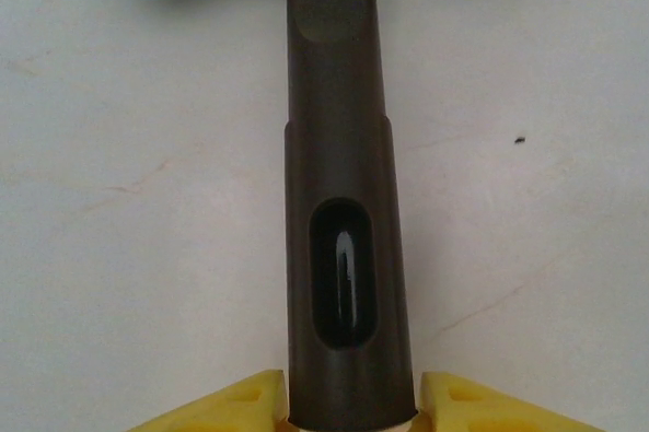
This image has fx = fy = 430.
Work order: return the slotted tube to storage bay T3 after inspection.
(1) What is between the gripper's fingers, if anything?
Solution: The near end of a dark brown, tube-like object is between the fingers.
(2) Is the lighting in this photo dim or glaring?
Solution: Dim
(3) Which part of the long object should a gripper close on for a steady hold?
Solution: The opposite sides of its shaft
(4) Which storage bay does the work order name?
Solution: Bay T3
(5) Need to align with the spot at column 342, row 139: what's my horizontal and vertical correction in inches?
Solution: left by 0.1 inches, up by 2.0 inches
